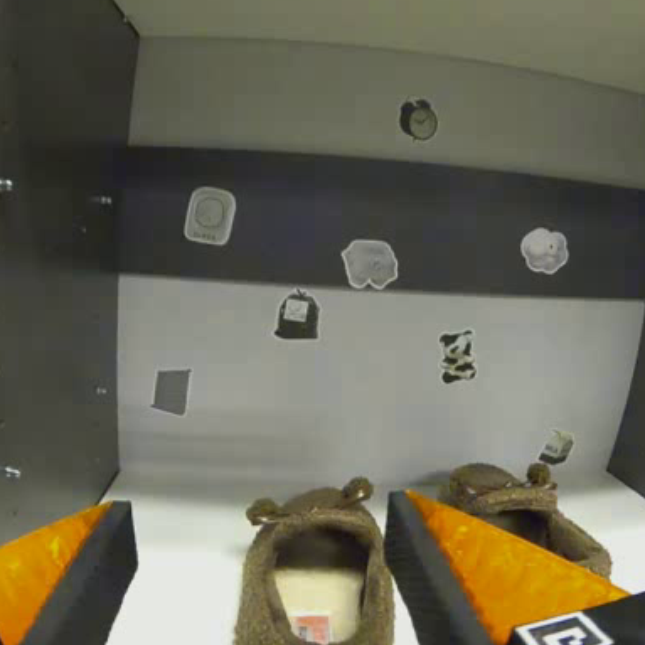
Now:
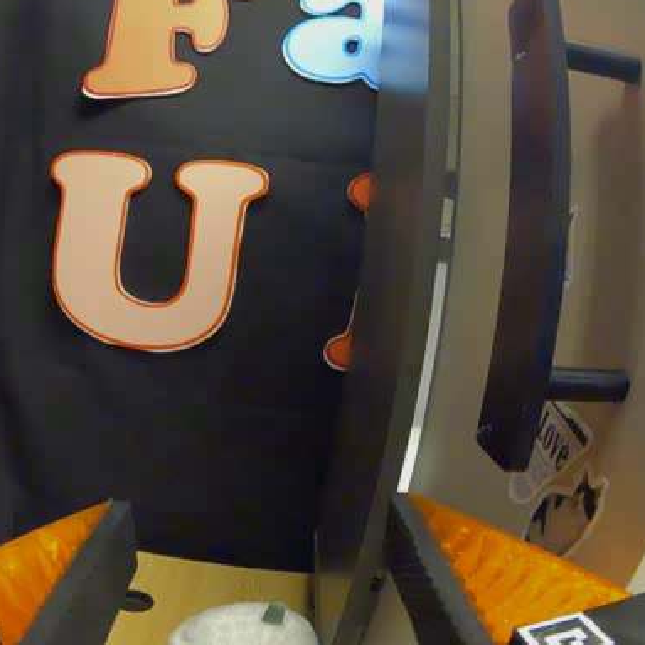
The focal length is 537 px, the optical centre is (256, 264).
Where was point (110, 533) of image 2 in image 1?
on the gripper
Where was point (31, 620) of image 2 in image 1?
on the gripper
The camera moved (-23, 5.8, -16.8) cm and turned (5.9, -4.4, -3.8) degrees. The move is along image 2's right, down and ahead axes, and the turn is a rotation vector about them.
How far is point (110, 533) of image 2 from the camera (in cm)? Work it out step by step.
Same point in image 1: it moves with the camera, so can't triangulate
Depth ≈ 12.6 cm
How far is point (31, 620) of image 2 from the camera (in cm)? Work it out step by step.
Same point in image 1: it moves with the camera, so can't triangulate
Depth ≈ 7.8 cm
